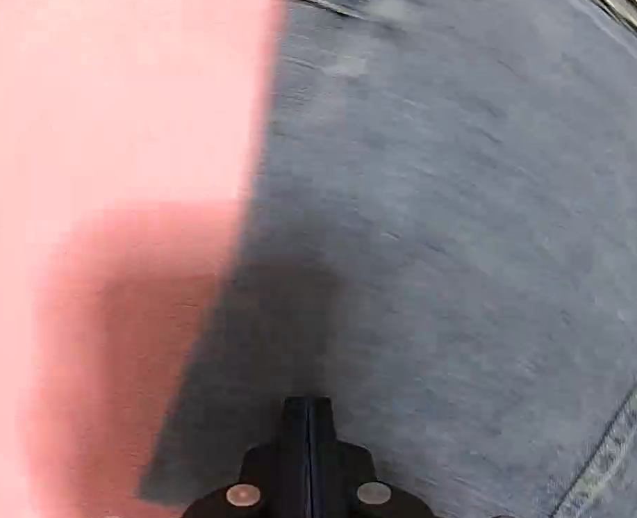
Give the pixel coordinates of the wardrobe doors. wardrobe doors not found
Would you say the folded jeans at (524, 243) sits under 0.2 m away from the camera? yes
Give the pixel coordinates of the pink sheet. (72, 132)
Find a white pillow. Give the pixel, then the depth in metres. not in this picture
